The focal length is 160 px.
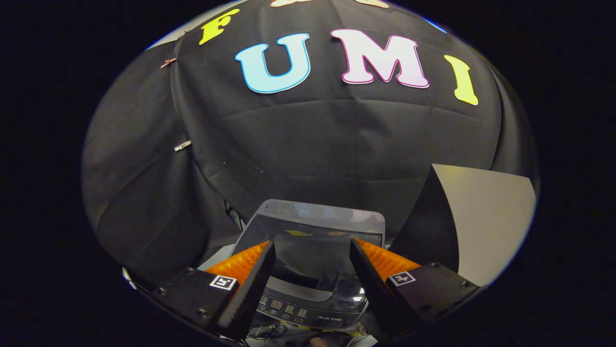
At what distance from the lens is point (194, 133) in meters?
0.638

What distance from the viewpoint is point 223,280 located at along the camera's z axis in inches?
2.51

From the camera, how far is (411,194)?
67.0 centimetres

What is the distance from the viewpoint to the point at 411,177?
0.613m

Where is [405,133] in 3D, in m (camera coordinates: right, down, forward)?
(0.361, -0.204, 0.507)

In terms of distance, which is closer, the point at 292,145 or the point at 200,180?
the point at 292,145

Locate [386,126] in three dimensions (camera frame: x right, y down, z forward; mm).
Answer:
(276, -227, 513)

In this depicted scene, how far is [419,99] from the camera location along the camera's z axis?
1.328 ft

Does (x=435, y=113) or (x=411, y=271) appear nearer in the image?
(x=411, y=271)

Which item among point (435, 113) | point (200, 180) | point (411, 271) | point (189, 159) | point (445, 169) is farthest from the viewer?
point (200, 180)

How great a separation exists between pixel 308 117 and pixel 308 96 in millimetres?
95

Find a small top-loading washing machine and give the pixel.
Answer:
[313, 289]

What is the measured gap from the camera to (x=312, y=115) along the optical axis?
54.5 cm

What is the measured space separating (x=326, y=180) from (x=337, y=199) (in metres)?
0.139

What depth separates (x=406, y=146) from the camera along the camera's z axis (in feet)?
1.760

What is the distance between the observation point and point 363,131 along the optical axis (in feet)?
1.789

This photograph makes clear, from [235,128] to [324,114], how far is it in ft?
1.336

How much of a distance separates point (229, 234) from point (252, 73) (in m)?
1.120
